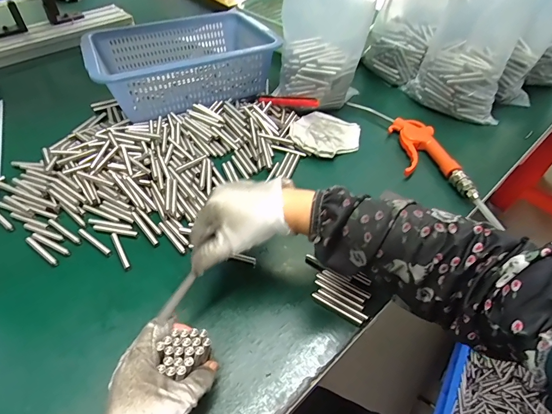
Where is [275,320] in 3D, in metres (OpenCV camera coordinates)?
(-0.001, 0.120, 0.367)

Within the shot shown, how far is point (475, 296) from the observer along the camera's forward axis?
0.27 meters

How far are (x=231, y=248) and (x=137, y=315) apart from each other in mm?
137

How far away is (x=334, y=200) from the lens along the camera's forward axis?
12.33 inches

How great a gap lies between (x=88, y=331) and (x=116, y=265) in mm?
79

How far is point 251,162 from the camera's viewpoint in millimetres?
530

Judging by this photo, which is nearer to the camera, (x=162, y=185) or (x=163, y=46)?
(x=162, y=185)

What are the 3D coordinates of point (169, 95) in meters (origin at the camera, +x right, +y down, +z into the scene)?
(-0.199, -0.207, 0.643)

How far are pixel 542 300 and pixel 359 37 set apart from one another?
467 mm

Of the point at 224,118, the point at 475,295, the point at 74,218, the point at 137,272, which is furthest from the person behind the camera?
the point at 224,118

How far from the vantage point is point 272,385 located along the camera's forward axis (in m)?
0.32

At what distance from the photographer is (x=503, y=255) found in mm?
265

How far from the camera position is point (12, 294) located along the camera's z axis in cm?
38.1

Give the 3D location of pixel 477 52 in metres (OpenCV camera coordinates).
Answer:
(0.350, -0.268, 0.601)

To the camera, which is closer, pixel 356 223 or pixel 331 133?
pixel 356 223

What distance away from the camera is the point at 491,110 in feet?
2.02

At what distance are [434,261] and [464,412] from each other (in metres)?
0.82

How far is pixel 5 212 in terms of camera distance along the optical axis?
0.45m

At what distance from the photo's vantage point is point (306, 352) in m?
0.34

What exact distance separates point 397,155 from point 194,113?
34.3cm

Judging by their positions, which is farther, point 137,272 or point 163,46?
point 163,46

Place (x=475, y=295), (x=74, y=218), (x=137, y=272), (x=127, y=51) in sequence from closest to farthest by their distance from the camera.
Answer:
1. (x=475, y=295)
2. (x=137, y=272)
3. (x=74, y=218)
4. (x=127, y=51)

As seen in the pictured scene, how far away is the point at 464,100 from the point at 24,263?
70.4 cm
